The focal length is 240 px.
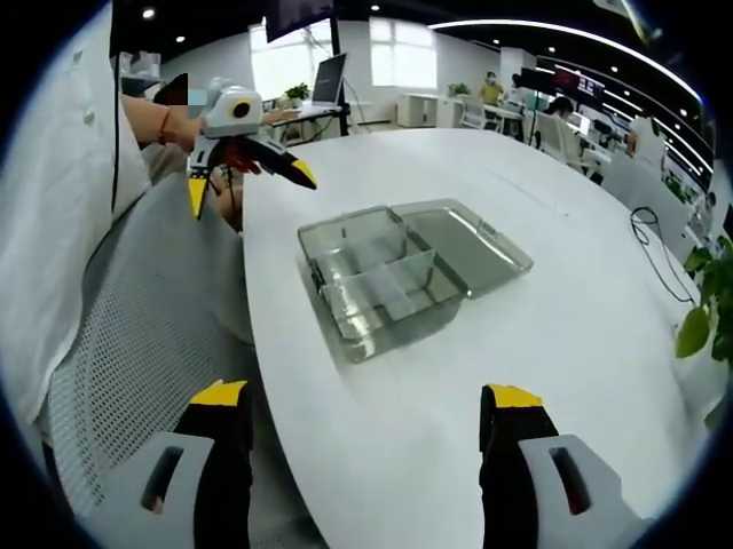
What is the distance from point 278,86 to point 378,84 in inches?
76.44

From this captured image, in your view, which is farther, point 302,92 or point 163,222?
point 302,92

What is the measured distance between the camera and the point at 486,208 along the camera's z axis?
382 mm

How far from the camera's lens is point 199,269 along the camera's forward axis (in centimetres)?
24.5

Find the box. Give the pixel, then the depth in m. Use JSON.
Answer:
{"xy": [389, 276], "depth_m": 0.223}

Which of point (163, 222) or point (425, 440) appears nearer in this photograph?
point (425, 440)

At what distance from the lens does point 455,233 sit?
0.945 feet

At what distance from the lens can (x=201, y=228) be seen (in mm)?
270

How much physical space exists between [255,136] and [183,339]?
0.869ft

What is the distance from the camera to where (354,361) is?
204 mm

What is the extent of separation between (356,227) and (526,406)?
0.263 meters

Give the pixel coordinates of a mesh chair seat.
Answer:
(150, 332)

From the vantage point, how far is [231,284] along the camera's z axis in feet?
0.951

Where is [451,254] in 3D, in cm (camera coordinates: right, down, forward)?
(9.4, -2.8, 25.7)

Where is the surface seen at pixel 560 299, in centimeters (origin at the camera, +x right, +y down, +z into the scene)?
(24.5, 2.5, 23.6)

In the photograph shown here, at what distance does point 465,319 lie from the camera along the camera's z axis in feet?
0.753

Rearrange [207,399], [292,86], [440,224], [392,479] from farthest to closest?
[292,86]
[440,224]
[392,479]
[207,399]

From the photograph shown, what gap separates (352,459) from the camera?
0.476ft

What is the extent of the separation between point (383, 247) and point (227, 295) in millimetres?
203
